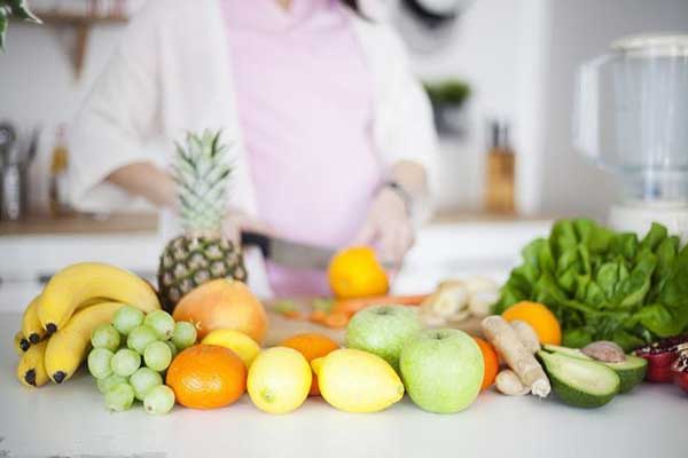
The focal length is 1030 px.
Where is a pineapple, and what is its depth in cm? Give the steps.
Location: (200, 220)
Opposite edges: (172, 309), (206, 131)
Apparent size = sqrt((206 - 172)**2 + (309 - 131)**2) = 181 px
Real size ~ 24.4 cm
Depth = focal length * real size / apparent size = 1030 * 24.4 / 181 = 138.9 cm
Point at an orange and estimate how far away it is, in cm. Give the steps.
Location: (223, 309)
Opposite edges: (179, 302), (266, 316)
Apparent size = sqrt((266 - 179)**2 + (316 - 302)**2) = 88 px
Real size ~ 10.5 cm
Depth = focal length * real size / apparent size = 1030 * 10.5 / 88 = 122.9 cm
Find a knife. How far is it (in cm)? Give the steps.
Location: (289, 251)
Opposite edges: (241, 238), (329, 261)
Apparent size = sqrt((329 - 241)**2 + (261 - 238)**2) = 91 px
Real size ~ 14.8 cm
Depth = focal length * real size / apparent size = 1030 * 14.8 / 91 = 167.5 cm
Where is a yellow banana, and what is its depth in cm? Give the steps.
Location: (90, 289)
Opposite edges: (40, 299), (148, 284)
Apparent size = sqrt((148 - 40)**2 + (299 - 284)**2) = 109 px
Real size ~ 12.7 cm
Depth = focal length * real size / apparent size = 1030 * 12.7 / 109 = 120.0 cm
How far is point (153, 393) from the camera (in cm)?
108.3
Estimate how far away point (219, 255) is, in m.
1.356
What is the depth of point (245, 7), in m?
1.814
